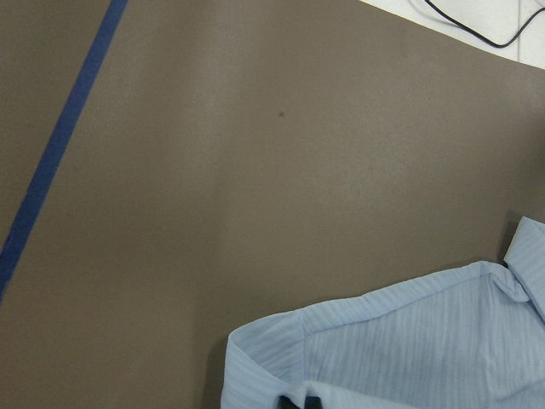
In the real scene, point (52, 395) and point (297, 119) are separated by 21.0cm, point to point.
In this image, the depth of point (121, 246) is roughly 21.9cm.
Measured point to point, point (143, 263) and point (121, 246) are 1.5cm apart.
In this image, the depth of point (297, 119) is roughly 26.8cm.
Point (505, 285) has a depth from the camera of 27.0cm.
